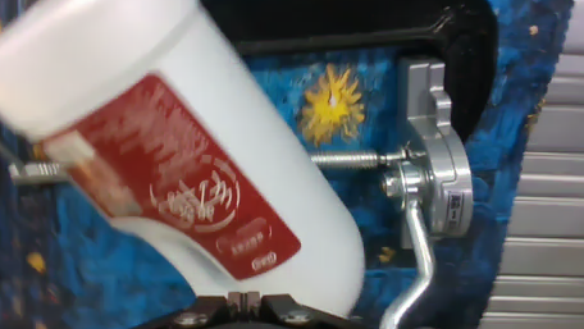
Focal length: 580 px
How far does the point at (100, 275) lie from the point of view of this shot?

Looks like 46 centimetres.

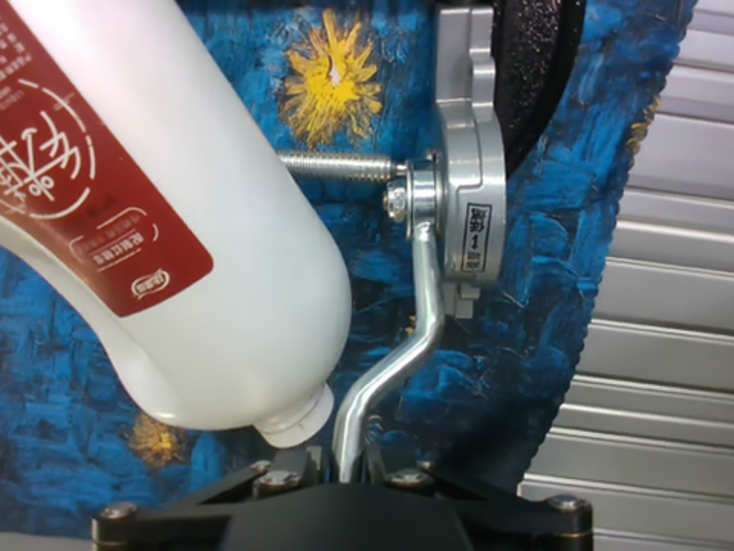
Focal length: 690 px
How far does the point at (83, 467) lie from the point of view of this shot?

Looks like 43 centimetres.

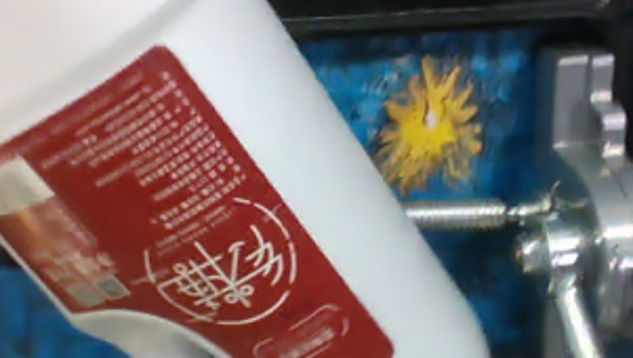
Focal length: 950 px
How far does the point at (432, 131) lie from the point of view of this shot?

Looks like 41 centimetres.

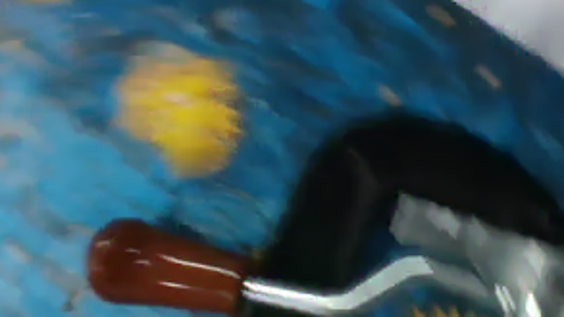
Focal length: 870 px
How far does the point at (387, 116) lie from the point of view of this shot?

Looks like 44 centimetres.

